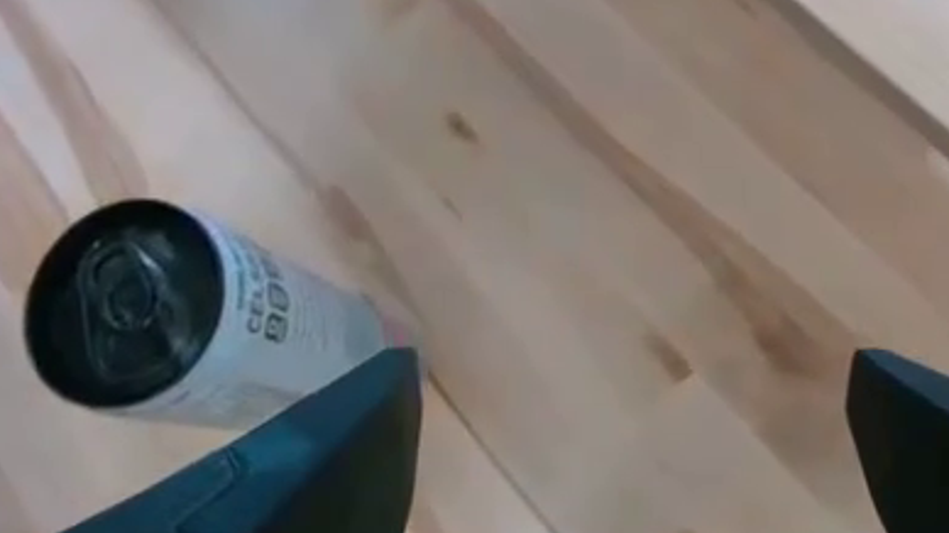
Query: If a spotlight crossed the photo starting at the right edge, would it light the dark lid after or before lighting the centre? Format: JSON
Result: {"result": "after"}
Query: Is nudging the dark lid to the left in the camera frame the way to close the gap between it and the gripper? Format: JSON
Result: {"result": "no"}
